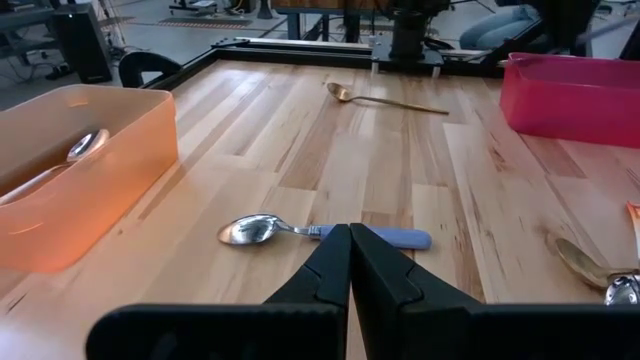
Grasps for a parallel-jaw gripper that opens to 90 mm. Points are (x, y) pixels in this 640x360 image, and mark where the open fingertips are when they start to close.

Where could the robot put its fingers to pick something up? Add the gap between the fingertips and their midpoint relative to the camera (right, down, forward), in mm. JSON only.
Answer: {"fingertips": [[407, 225], [407, 259]], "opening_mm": 36, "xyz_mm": [66, 46, 251]}

